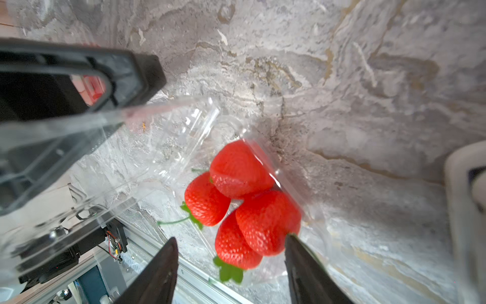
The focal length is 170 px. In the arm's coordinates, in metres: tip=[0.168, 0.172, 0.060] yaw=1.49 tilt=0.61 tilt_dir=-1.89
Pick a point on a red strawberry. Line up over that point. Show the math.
Red strawberry: pixel (269, 216)
Spot straight below the gripper: (247, 230)
Error right in the picture: about 0.010 m
Error up in the picture: about 0.008 m
Picture right, in the arm's axes = (cos(yaw), sin(yaw)) = (cos(1.49), sin(1.49)) = (0.081, 0.997)
Picture up, in the arm's axes = (-sin(yaw), cos(yaw)) = (-0.997, 0.081)
Move = error right * picture right + error up * picture up = 0.010 * (0.081, 0.997) + 0.008 * (-0.997, 0.081) = (-0.007, 0.011) m
New position = tip + move = (0.168, 0.172) + (-0.007, 0.011) = (0.161, 0.183) m
Distance to move = sqrt((-0.007)^2 + 0.011^2) = 0.013 m
Lined up before the move (within 0.02 m)? 0.013 < 0.02, so yes
